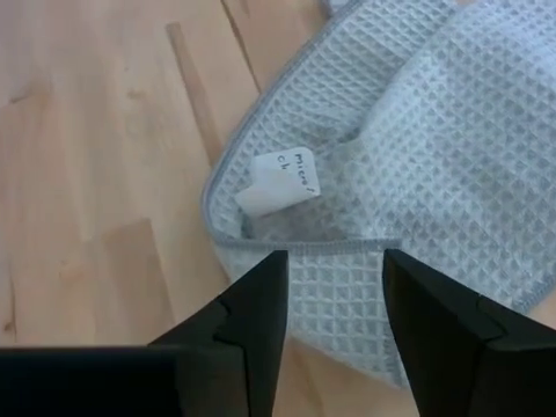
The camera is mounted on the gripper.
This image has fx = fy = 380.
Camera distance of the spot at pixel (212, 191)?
20.9cm
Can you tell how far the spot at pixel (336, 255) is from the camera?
16.5cm
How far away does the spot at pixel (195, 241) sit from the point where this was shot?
21.3cm
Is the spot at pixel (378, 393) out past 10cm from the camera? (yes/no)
Yes
